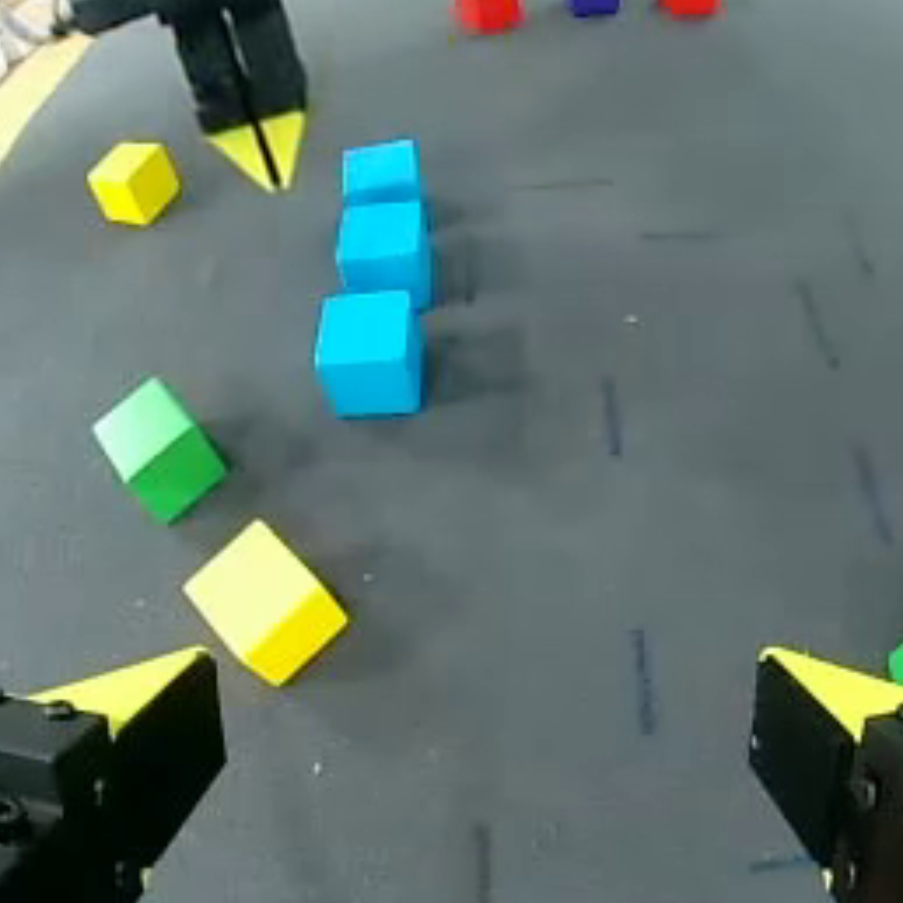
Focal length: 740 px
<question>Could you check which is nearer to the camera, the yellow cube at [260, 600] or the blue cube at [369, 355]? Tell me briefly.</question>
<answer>Looks like the yellow cube.</answer>
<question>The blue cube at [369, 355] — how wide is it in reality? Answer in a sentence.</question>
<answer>My estimate is 3.4 centimetres.</answer>
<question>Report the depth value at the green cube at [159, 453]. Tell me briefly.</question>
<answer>21.3 centimetres or so.</answer>
